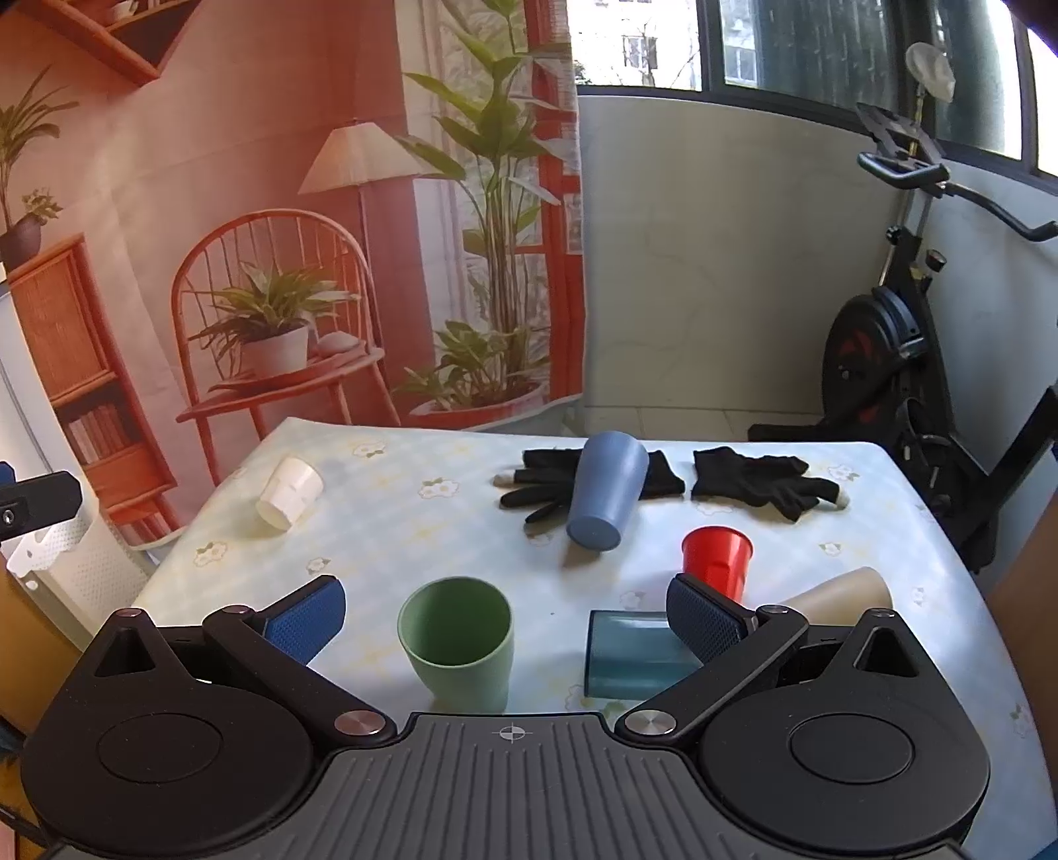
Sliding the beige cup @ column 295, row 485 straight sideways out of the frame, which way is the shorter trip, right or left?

left

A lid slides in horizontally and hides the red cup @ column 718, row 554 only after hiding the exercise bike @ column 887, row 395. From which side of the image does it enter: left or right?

right

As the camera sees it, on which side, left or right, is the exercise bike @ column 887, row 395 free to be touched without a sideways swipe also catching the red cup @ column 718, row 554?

right

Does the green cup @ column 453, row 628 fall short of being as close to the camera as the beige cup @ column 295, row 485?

no

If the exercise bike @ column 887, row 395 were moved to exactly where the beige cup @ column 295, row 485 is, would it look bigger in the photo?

yes

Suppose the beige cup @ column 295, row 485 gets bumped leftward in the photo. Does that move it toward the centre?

no

